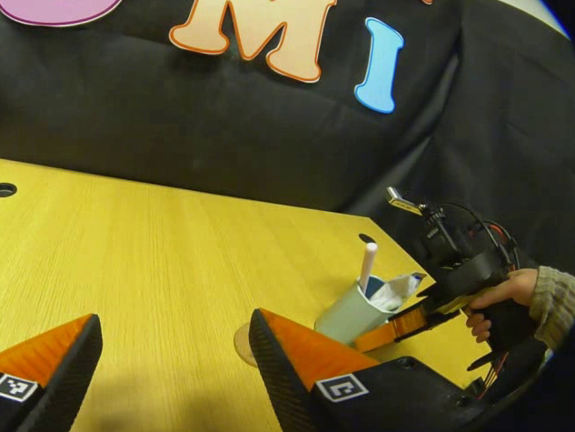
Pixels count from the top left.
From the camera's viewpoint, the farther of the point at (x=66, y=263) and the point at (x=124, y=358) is the point at (x=66, y=263).
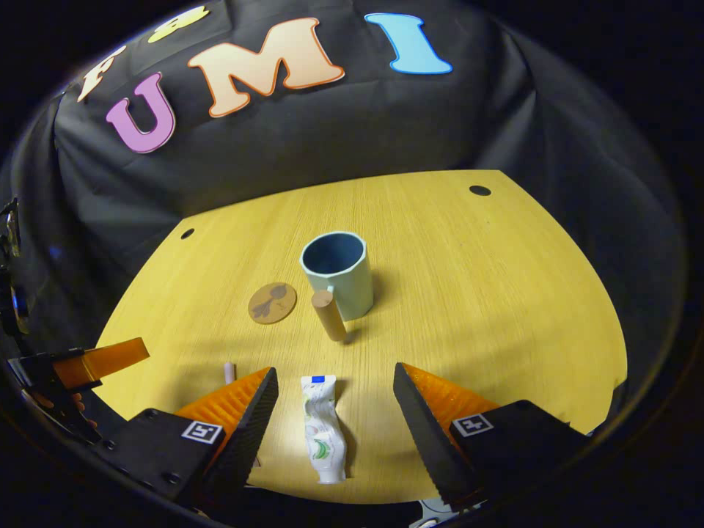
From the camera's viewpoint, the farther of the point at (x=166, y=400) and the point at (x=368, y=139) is the point at (x=368, y=139).
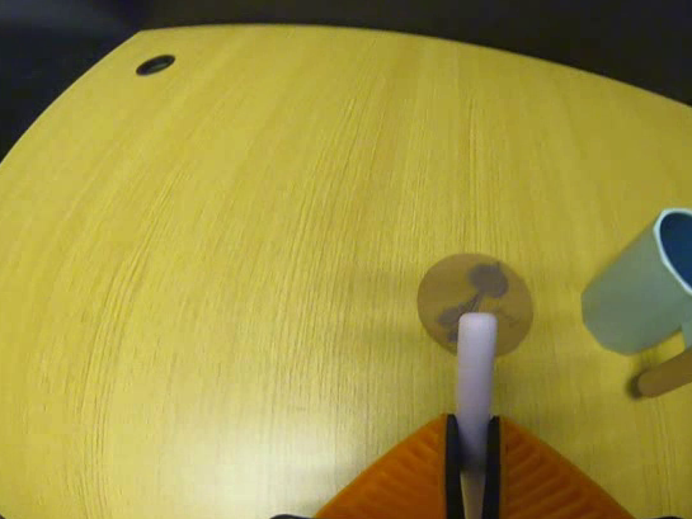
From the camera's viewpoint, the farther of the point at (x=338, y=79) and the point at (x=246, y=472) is the point at (x=338, y=79).
